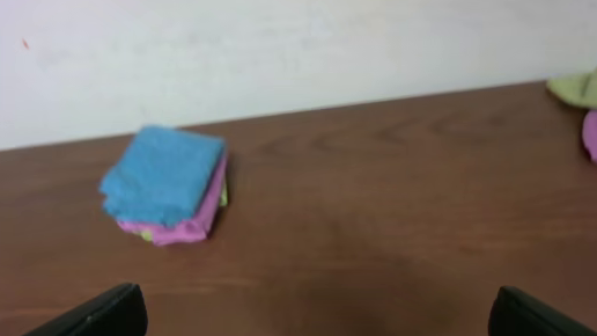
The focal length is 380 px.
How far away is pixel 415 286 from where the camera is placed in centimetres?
43.4

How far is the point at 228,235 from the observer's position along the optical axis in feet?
1.715

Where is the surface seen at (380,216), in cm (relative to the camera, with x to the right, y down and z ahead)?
(11.3, 6.6, 51.5)

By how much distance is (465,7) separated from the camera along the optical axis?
62.8 centimetres

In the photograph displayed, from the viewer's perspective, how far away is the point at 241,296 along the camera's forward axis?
453mm

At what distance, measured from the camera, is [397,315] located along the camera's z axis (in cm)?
41.3

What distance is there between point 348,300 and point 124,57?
548 mm

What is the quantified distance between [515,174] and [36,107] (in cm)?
83.3

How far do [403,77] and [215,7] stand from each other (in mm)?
355

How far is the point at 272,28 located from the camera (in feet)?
2.102

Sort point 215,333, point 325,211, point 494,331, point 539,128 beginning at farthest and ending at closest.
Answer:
point 539,128, point 325,211, point 215,333, point 494,331

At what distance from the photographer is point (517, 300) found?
0.266 ft

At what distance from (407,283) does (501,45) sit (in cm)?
49.3

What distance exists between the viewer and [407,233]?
0.489m

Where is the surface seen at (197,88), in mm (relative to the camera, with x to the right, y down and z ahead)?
(-187, -147, 705)

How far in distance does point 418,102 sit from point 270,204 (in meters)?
0.349

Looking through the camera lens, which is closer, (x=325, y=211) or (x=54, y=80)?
(x=325, y=211)

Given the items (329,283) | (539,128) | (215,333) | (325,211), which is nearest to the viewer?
(215,333)

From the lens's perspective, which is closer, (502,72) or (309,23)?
(309,23)

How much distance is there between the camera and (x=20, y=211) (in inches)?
23.78

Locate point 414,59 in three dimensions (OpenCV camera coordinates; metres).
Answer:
(0.214, -0.199, 0.684)

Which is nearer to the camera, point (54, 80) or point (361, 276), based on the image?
point (361, 276)

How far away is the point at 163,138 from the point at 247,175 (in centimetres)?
13.7
